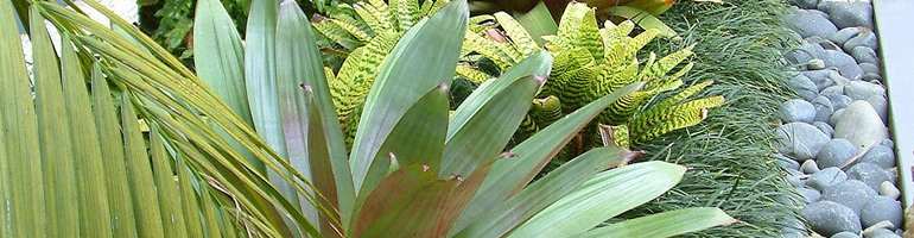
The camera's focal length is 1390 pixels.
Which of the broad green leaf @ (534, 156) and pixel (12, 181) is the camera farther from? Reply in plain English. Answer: The broad green leaf @ (534, 156) is deeper.
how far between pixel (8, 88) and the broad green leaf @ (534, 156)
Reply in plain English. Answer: Close to 3.9 ft.
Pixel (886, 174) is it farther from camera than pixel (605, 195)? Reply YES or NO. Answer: YES
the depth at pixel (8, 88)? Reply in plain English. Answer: 5.8 ft or so.
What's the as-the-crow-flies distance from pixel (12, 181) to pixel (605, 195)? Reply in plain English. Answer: Roughly 4.4 ft.
